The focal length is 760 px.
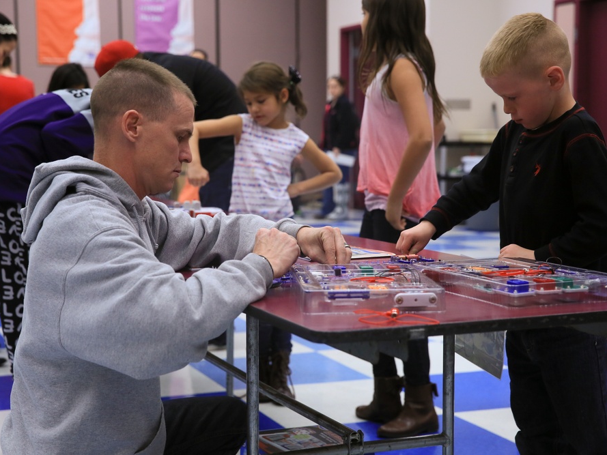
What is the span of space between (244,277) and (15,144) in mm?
1344

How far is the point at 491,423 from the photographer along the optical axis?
2.47 m

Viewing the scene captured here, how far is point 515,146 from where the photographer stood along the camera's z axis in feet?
5.74

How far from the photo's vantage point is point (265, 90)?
2898 millimetres

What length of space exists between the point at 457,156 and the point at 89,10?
4.91 meters

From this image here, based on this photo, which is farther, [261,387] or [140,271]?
[261,387]

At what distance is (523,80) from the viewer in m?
1.62

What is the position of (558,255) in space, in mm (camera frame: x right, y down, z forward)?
(513, 56, 1536)

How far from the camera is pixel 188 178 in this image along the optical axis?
2883 millimetres

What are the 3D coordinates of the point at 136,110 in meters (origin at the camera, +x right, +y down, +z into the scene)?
(-0.29, -0.21, 1.33)

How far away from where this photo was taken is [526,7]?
8.19 m

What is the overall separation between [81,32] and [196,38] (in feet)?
5.01

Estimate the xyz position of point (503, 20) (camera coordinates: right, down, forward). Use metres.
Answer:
(2.29, -2.37, 8.71)

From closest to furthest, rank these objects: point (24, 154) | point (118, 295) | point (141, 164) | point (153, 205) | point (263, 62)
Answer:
point (118, 295)
point (141, 164)
point (153, 205)
point (24, 154)
point (263, 62)

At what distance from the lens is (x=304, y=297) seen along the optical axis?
1.17 meters

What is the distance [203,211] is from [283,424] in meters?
0.76

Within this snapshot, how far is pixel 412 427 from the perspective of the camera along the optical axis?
2356 millimetres

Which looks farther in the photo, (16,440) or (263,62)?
(263,62)

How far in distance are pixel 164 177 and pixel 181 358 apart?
40 centimetres

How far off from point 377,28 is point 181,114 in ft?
4.05

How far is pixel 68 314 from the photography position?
3.60 feet

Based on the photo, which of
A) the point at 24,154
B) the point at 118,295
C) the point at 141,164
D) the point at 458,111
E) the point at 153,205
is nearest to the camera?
the point at 118,295

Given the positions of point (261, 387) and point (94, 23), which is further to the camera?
point (94, 23)
